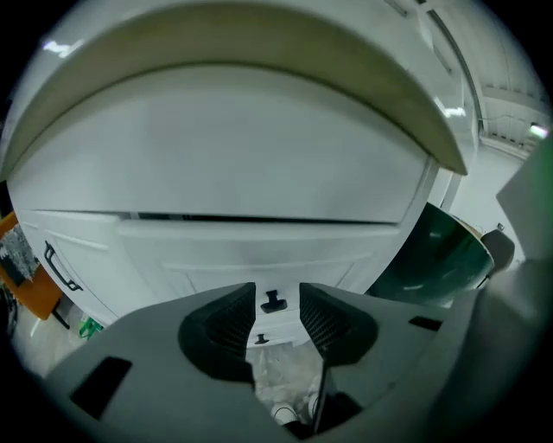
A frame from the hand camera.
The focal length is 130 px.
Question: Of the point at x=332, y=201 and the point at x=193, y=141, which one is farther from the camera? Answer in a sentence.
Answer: The point at x=332, y=201 is more distant.

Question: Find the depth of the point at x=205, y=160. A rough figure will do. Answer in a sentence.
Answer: It's roughly 8 centimeters from the lens.

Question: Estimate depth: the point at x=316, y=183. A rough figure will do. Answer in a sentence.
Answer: The depth is 10 centimeters.

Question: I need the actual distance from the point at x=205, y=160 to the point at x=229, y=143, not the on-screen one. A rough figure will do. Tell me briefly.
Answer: Just about 2 centimeters.

